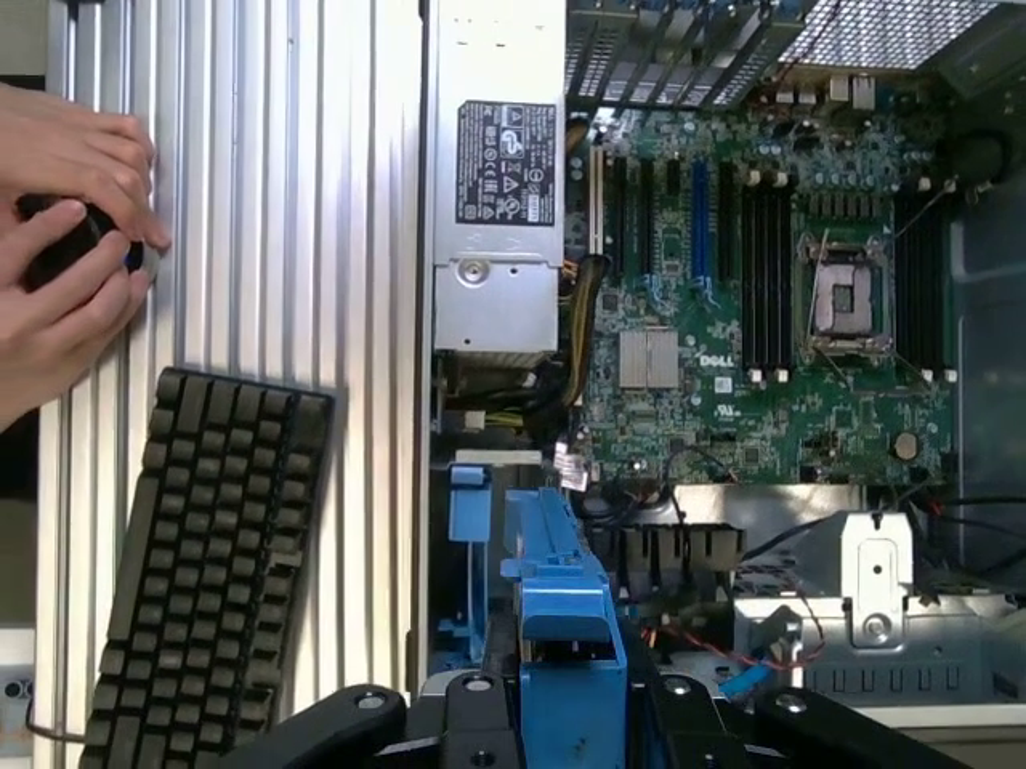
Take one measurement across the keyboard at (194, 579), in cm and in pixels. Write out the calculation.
True span ≈ 12.5 cm
Edges: (120, 564), (298, 600)
Apparent span = √((298 − 120)² + (600 − 564)²) = 182 px
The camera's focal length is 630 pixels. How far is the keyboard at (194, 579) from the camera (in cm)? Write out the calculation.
Distance from the camera = focal length × true span / apparent span = 630 × 12.5 / 182 = 43.3 cm
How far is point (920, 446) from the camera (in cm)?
48.8
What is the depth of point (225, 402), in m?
0.44
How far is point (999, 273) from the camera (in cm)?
45.7
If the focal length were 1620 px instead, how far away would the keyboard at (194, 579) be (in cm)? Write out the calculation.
Distance from the camera = focal length × true span / apparent span = 1620 × 12.5 / 182 = 111.3 cm
